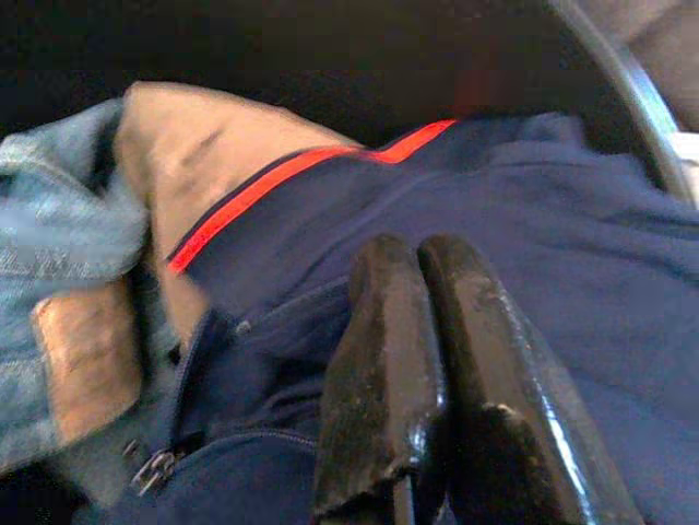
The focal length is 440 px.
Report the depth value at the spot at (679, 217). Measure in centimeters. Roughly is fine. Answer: 13 centimeters
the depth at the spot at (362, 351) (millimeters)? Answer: 61 millimeters
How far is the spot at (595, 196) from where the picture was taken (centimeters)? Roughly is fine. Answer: 14 centimeters
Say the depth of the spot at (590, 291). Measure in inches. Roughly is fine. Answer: 5 inches
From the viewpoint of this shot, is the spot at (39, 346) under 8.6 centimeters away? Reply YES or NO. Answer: NO
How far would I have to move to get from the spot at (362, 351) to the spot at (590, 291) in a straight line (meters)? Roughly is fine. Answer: 0.10 meters
